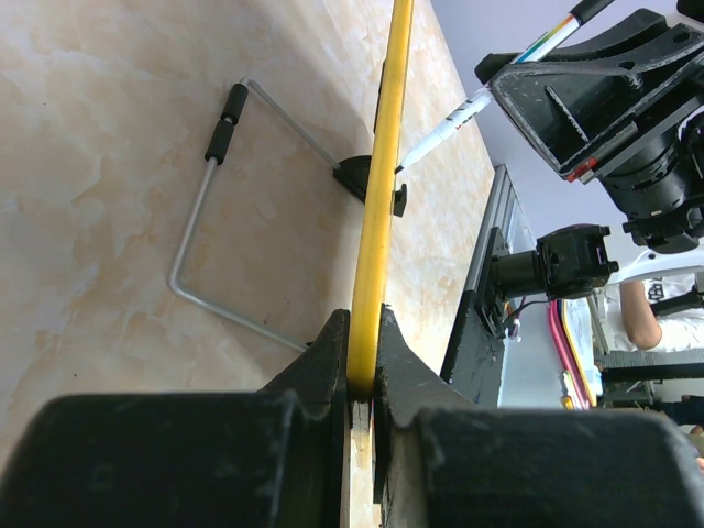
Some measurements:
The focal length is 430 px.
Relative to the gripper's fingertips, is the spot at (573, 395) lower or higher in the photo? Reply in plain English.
The spot at (573, 395) is lower in the photo.
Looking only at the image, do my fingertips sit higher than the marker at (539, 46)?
No.
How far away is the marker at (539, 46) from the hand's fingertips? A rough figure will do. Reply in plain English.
From the end effector fingertips to the marker at (539, 46) it is 19 cm.
